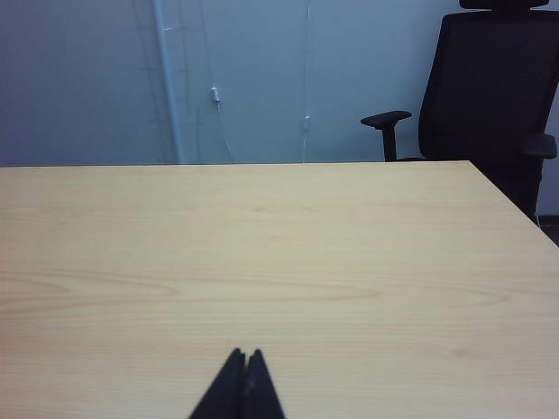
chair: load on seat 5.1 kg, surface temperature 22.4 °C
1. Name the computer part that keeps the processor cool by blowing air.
A fan
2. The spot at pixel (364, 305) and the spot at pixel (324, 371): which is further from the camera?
the spot at pixel (364, 305)
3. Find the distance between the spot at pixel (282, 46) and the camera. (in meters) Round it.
1.7 m
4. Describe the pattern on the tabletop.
It has a light wood grain with faint streaks.
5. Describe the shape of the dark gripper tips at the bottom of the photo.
They are narrow and taper to points at the top.
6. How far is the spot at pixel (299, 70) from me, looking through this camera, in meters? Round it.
1.8 m
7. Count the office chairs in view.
One
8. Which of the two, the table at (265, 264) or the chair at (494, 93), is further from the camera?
the chair
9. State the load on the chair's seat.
5.1 kg
